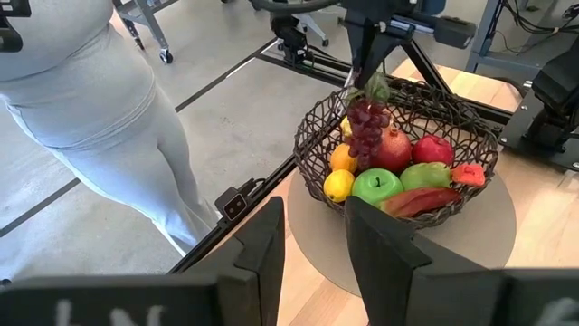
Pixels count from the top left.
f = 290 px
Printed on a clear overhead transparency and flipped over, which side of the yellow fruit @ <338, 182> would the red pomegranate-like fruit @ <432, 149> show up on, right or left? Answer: left
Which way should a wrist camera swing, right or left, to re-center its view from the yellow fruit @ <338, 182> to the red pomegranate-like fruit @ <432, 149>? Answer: right
